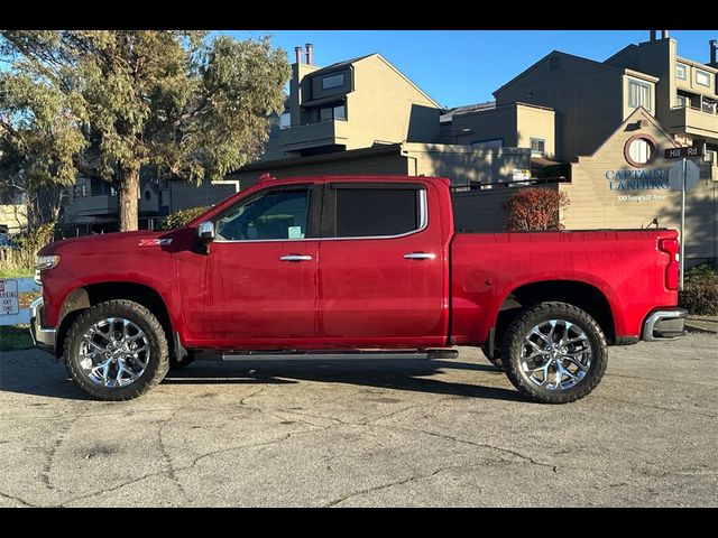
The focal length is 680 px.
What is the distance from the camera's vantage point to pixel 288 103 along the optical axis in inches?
1667

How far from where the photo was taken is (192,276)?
621cm

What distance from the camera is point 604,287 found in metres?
6.08

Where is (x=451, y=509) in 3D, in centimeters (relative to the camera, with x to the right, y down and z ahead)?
(52, 136, 386)

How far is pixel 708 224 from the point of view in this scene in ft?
54.6

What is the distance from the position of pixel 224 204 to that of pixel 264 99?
10869 millimetres

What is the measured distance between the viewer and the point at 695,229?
1675cm

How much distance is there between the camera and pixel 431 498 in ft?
13.1

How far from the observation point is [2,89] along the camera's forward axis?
1385 centimetres

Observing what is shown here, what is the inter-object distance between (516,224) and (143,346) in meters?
12.3

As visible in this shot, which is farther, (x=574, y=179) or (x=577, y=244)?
(x=574, y=179)

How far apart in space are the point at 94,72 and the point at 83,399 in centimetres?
991

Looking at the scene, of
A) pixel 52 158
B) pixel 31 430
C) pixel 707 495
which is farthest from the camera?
pixel 52 158

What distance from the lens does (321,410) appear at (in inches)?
236

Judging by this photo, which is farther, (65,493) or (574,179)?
(574,179)

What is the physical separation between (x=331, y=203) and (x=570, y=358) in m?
2.57

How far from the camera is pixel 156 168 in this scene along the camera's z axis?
17688 mm

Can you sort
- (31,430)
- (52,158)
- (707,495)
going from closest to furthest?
(707,495) → (31,430) → (52,158)

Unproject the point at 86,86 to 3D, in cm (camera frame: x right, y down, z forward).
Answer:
(-573, -384, 1440)

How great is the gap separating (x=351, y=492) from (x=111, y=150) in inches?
521

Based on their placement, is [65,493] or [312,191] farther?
[312,191]

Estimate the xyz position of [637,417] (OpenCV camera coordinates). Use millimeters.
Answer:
(2319, 1236, 5688)

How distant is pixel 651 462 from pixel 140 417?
4.00 m
